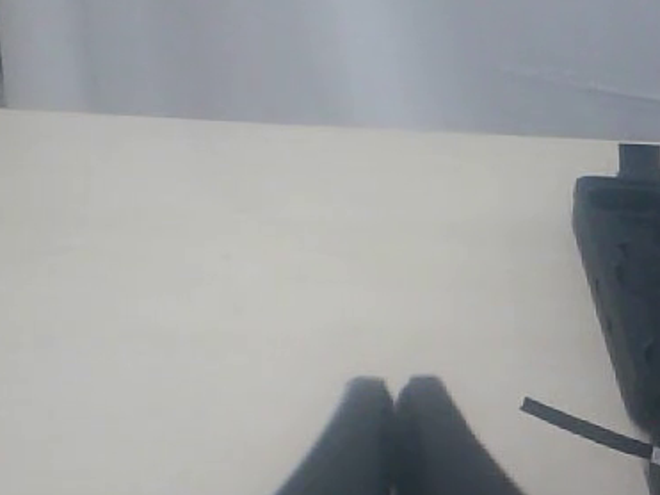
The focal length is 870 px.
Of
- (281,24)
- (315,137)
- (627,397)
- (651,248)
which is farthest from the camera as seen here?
(281,24)

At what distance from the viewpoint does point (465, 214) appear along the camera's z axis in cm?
56.9

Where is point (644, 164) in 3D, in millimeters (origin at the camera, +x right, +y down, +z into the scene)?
(216, -57, 585)

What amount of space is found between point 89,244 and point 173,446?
18.1 cm

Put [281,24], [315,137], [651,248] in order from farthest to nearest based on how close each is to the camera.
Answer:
[281,24] > [315,137] > [651,248]

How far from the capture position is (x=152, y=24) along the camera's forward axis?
0.882m

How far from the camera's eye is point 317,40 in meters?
0.880

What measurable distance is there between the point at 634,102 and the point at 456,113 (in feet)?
0.626

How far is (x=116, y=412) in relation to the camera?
0.412 meters

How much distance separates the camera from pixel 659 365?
0.410 metres

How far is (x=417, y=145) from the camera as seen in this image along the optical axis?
2.151 ft

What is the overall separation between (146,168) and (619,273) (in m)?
0.326

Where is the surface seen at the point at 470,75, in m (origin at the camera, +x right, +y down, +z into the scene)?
(0.146, -0.179, 0.897)

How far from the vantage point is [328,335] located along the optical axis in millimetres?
460

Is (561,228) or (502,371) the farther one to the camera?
(561,228)

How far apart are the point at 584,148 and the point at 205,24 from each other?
414 mm

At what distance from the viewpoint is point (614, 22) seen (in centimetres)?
87.5

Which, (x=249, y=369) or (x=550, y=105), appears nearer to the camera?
(x=249, y=369)

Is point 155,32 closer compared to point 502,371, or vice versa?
point 502,371

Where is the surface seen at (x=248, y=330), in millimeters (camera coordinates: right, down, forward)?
(-42, 43, 463)

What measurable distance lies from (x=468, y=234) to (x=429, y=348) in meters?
0.119

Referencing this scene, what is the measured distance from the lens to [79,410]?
16.24 inches

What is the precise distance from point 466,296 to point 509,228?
0.083 meters
